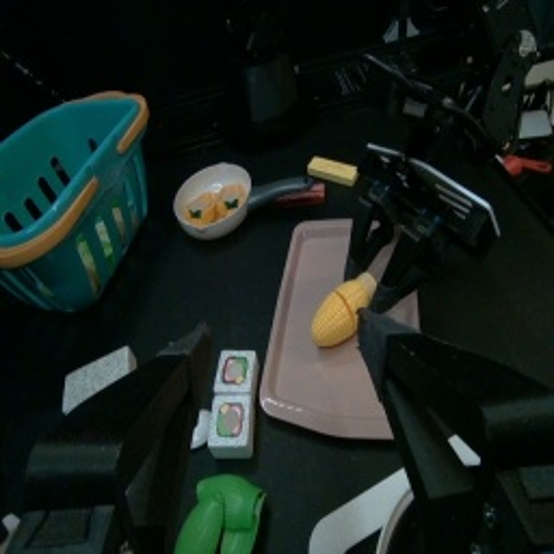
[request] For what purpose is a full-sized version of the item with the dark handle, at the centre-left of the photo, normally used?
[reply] Frying or cooking food
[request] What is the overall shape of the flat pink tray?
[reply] Rectangular with rounded corners
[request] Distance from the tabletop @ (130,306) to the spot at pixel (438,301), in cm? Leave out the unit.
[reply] 36.6
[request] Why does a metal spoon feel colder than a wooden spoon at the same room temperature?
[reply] Metal conducts heat away from the hand more quickly than wood does.
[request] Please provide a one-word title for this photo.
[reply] Playtime
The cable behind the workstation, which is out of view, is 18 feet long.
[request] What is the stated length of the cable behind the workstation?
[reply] 18 feet
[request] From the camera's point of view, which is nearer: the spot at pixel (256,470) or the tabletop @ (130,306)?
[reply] spot at pixel (256,470)
